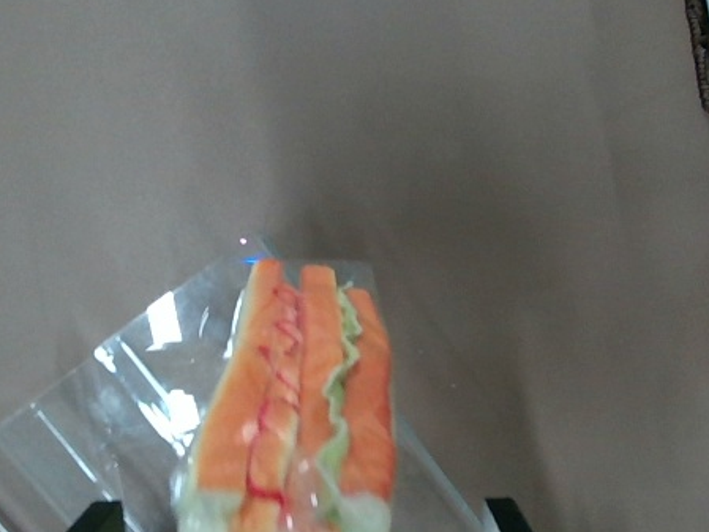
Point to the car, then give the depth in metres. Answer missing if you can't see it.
missing

